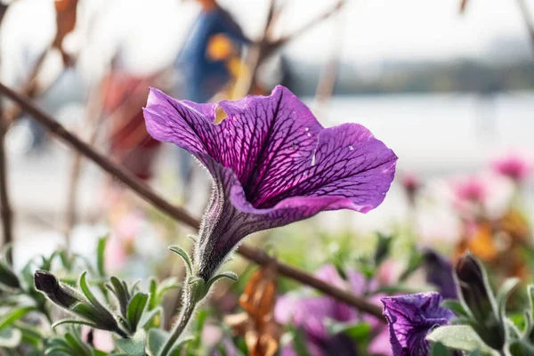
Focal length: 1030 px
camera-nearest of the purple petunia flower at pixel [269, 165] and pixel [1, 182] = the purple petunia flower at pixel [269, 165]
the green leaf at pixel [457, 337] distance from lens = 11.0 inches
the purple petunia bud at pixel [480, 301] → pixel [264, 151] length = 3.0 inches
the purple petunia bud at pixel [480, 301] camera distance = 11.2 inches
measured depth of pixel [408, 303] = 11.2 inches
camera range to pixel [264, 151] = 11.9 inches
